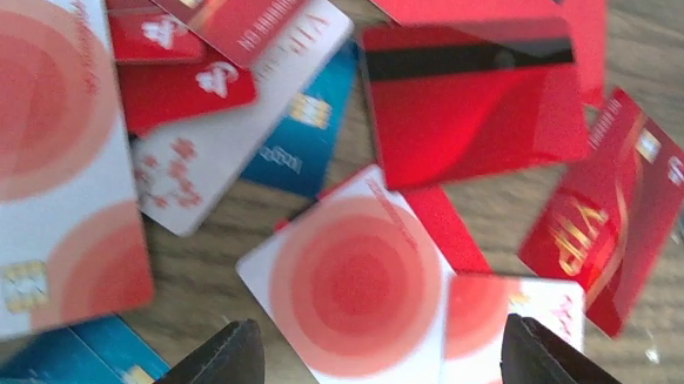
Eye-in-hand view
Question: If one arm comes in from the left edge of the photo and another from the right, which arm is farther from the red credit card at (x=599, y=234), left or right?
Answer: Left.

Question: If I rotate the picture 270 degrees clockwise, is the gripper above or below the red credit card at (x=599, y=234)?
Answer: Below.

